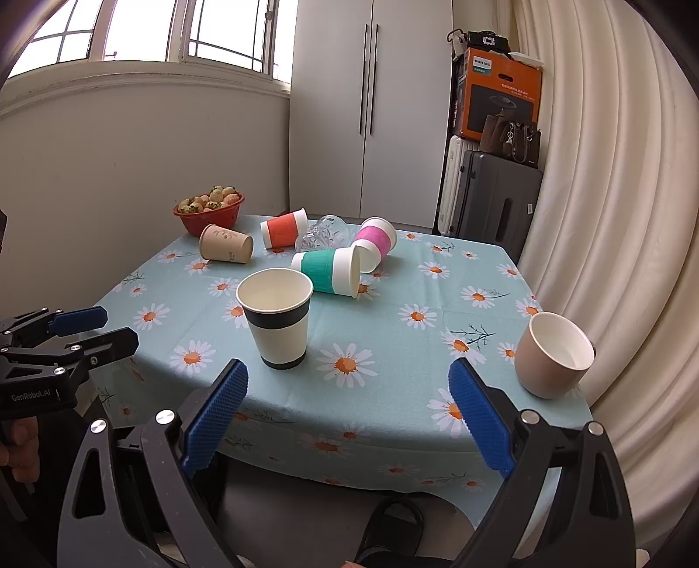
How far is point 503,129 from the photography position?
924mm

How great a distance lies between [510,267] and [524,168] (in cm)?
80.2

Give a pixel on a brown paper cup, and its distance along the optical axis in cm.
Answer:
[226,244], 43.9 cm

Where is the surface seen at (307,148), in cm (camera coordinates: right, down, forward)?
(-25.0, -92.8, 156.7)

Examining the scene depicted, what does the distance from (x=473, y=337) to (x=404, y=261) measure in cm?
21.6

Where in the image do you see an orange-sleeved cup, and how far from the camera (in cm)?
(283, 228), 49.7 cm

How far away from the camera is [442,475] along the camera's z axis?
0.277m

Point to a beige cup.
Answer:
(553,353)

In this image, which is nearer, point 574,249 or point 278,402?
point 278,402

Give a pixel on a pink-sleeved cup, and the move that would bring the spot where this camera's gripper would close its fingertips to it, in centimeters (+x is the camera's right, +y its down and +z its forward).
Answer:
(375,242), offset (4.7, -11.7, 31.2)

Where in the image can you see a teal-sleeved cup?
(329, 272)

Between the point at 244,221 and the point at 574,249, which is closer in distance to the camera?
the point at 244,221

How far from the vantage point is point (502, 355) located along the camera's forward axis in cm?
30.3

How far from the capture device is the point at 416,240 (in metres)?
0.592

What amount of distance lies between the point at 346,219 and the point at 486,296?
4.903ft

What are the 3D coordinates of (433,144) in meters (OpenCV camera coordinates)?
(0.536, -0.895, 1.409)

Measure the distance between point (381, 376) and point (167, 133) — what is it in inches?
38.56

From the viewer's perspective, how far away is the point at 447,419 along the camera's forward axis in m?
0.233

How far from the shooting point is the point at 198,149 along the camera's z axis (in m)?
0.838

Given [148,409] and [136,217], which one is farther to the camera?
[136,217]

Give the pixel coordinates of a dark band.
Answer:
(278, 316)

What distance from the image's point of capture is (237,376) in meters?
0.101

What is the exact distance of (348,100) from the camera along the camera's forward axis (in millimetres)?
1351
